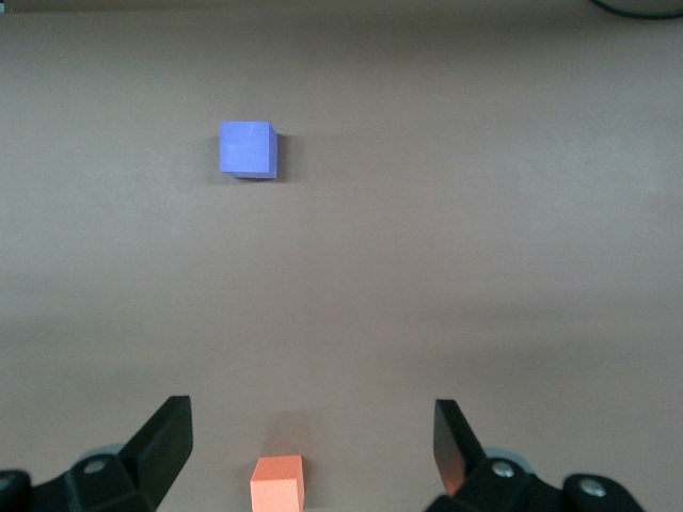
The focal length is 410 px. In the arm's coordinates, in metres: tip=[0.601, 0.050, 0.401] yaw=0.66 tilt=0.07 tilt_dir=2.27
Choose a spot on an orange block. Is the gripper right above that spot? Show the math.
Orange block: pixel (279, 475)
Where the gripper would land: (334, 289)
Offset right in the image ~ -0.077 m
Offset up in the image ~ -0.240 m
Image right, in the arm's axes = (cos(yaw), sin(yaw)) = (cos(0.66), sin(0.66)) = (0.790, 0.613)
Image up, in the arm's axes = (-sin(yaw), cos(yaw)) = (-0.613, 0.790)
Move = offset right * image right + offset up * image up = -0.077 * (0.790, 0.613) + (-0.240) * (-0.613, 0.790) = (0.086, -0.237) m
New position = tip + move = (0.601, 0.050) + (0.086, -0.237) = (0.687, -0.187) m
Distance to move = sqrt(0.086**2 + (-0.237)**2) = 0.252 m
Lined up (within 0.02 m)? 0.252 >= 0.02, so no
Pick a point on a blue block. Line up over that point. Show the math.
Blue block: pixel (248, 141)
Where the gripper would land: (334, 289)
Offset right in the image ~ -0.099 m
Offset up in the image ~ 0.186 m
Image right, in the arm's axes = (cos(yaw), sin(yaw)) = (cos(0.66), sin(0.66)) = (0.790, 0.613)
Image up, in the arm's axes = (-sin(yaw), cos(yaw)) = (-0.613, 0.790)
Move = offset right * image right + offset up * image up = -0.099 * (0.790, 0.613) + 0.186 * (-0.613, 0.790) = (-0.192, 0.086) m
New position = tip + move = (0.601, 0.050) + (-0.192, 0.086) = (0.409, 0.136) m
Distance to move = sqrt((-0.192)**2 + 0.086**2) = 0.210 m
Lined up before the move (within 0.02 m)? 0.210 >= 0.02, so no
